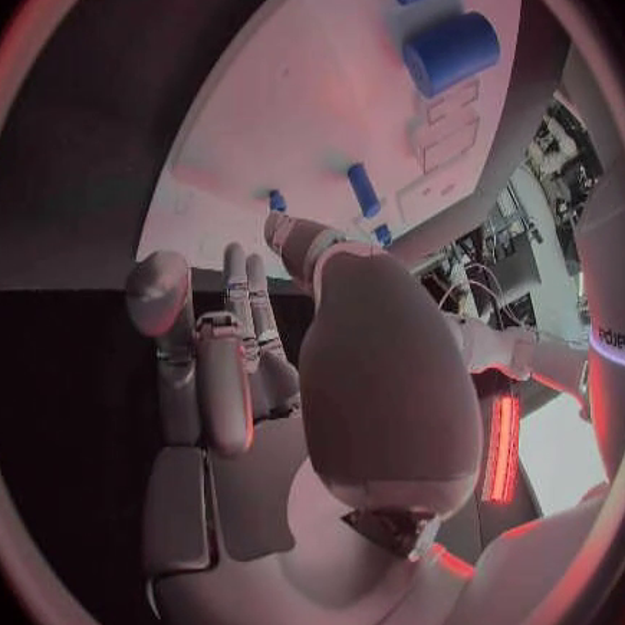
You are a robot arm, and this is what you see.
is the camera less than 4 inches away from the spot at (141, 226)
no
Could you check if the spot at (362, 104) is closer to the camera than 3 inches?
no
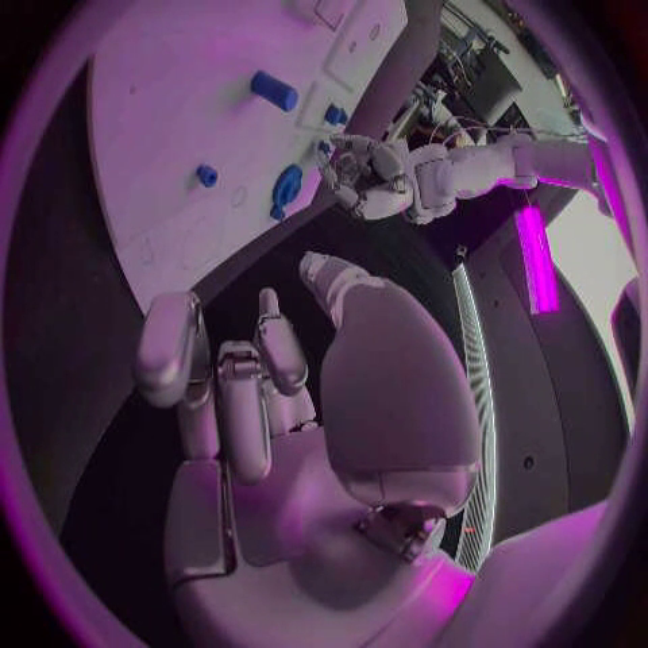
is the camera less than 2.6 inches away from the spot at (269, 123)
no
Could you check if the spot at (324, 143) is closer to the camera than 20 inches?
yes
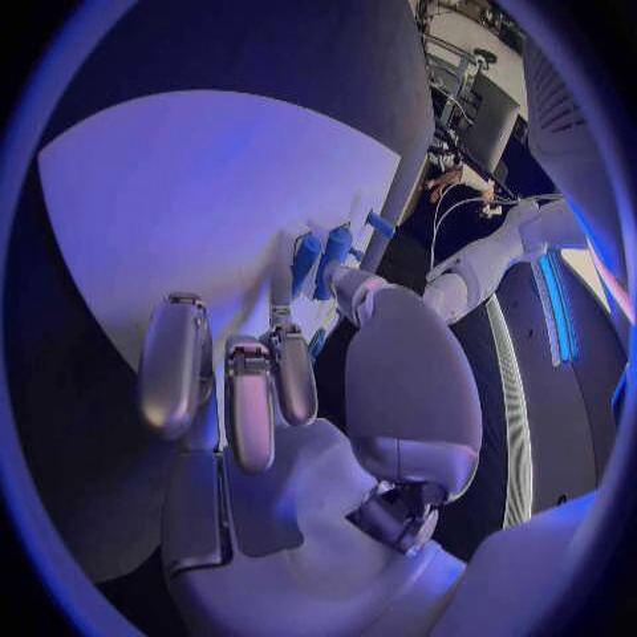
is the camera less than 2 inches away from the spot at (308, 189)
no
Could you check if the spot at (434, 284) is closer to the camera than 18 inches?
yes
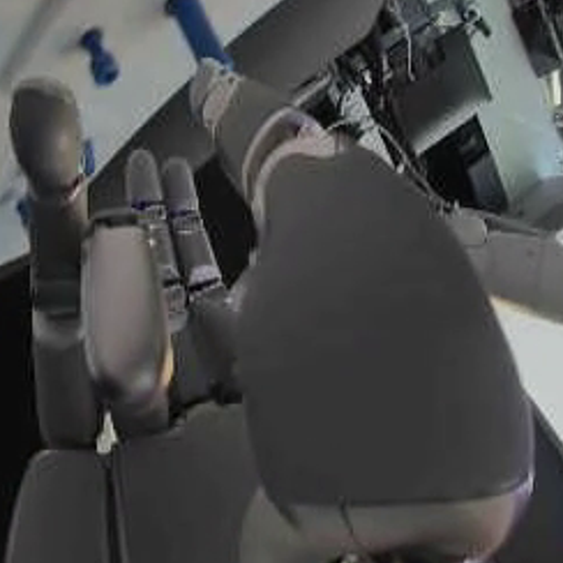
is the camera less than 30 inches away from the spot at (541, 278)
yes
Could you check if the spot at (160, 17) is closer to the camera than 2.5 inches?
no
